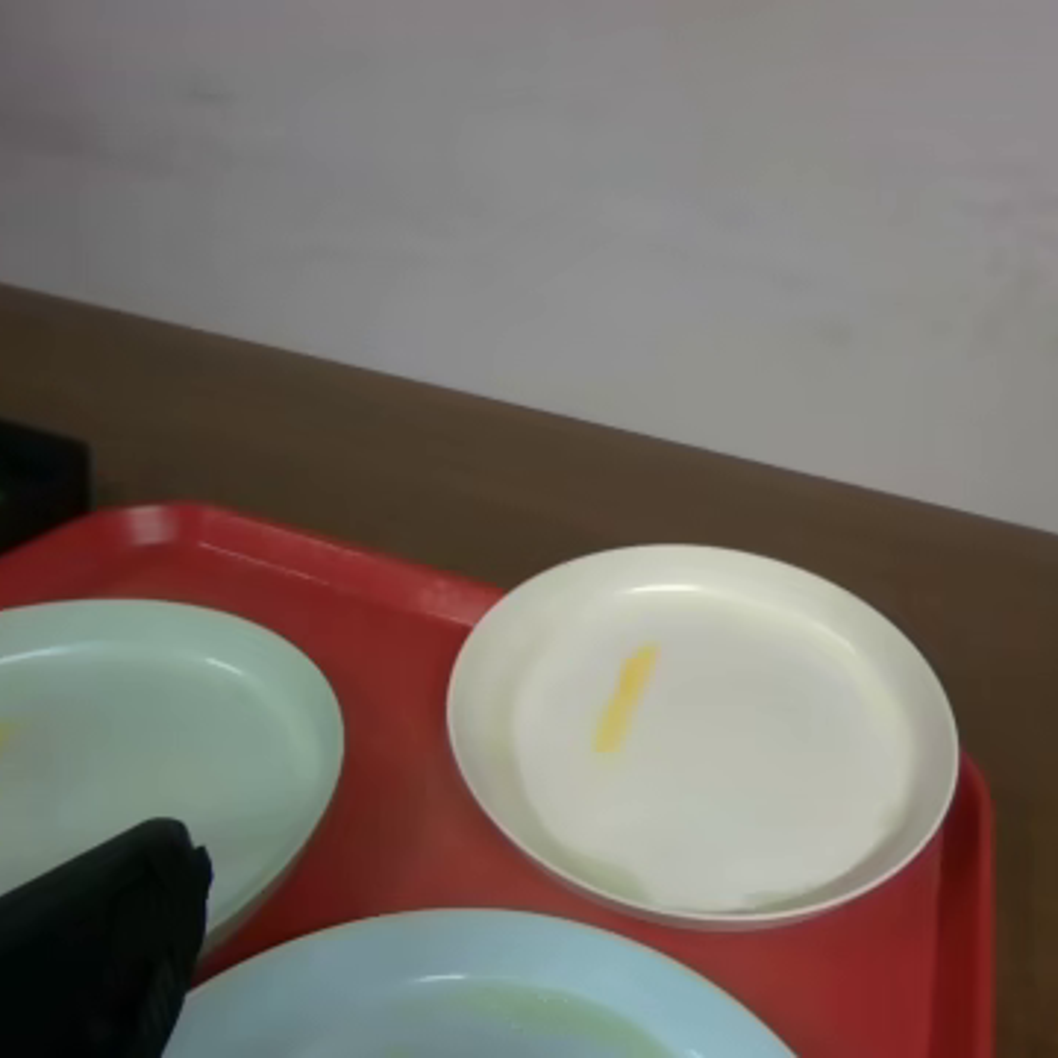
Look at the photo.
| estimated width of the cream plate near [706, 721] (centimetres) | 18 |
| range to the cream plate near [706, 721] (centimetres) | 38 |
